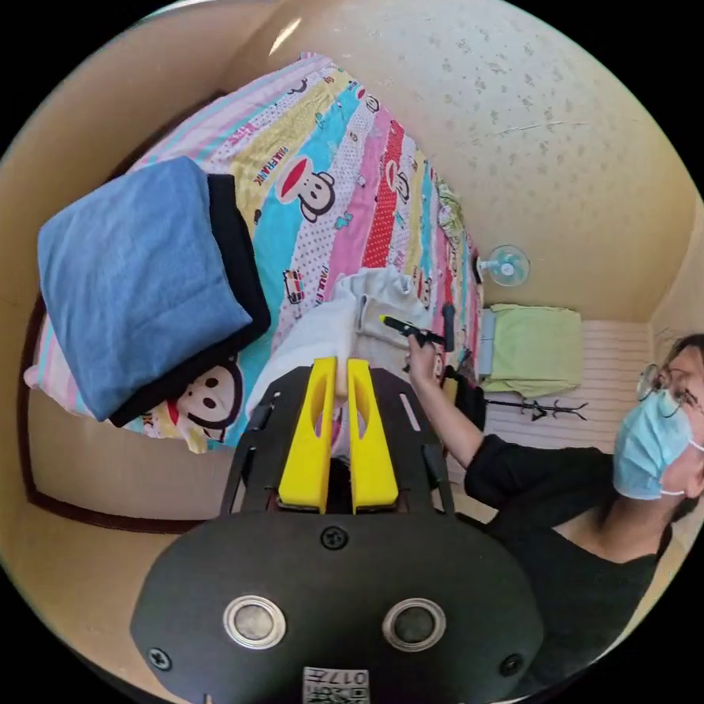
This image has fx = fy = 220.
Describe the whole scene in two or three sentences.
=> A gripper with yellow jaws reaches over a bed covered in a colourful striped sheet with cartoon monkeys, where folded blue and black fabric and some white cloth are lying. On the right, a person in a black top, glasses and a face mask reaches toward the bed with a dark object in hand. Beyond the bed are a small fan, some green fabric and a patterned wall.
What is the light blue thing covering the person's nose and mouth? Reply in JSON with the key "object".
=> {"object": "face mask"}
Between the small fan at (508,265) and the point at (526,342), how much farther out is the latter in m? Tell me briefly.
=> Estimated 0.674 m.
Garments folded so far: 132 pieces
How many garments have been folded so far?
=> So far, 132 pieces have been folded.
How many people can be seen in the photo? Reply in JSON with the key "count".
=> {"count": 1}
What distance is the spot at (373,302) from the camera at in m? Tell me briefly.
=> It's roughly 0.580 m from the lens.
